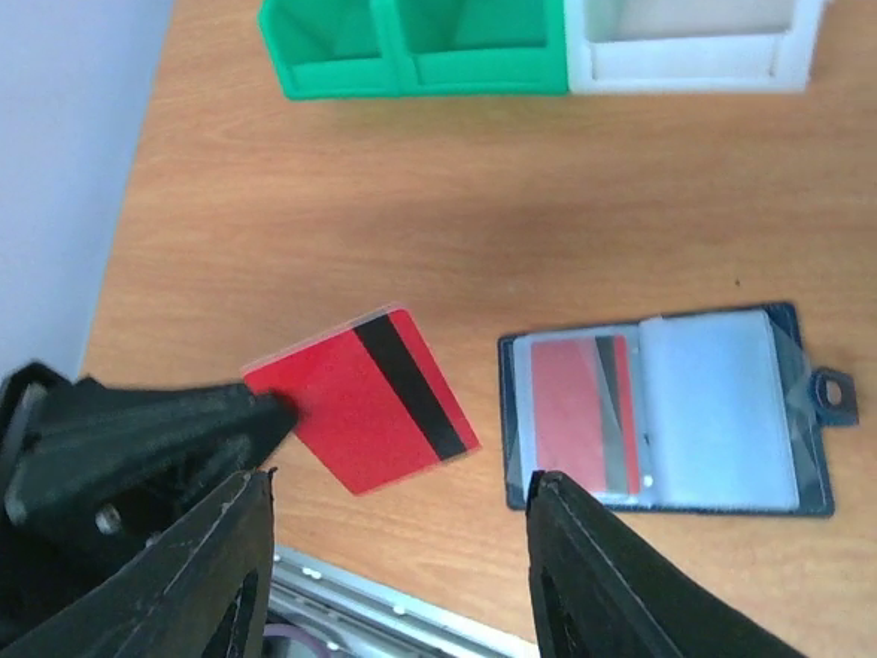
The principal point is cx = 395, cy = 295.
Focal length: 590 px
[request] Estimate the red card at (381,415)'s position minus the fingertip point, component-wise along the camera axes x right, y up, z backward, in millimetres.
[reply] (-5, -6, -98)
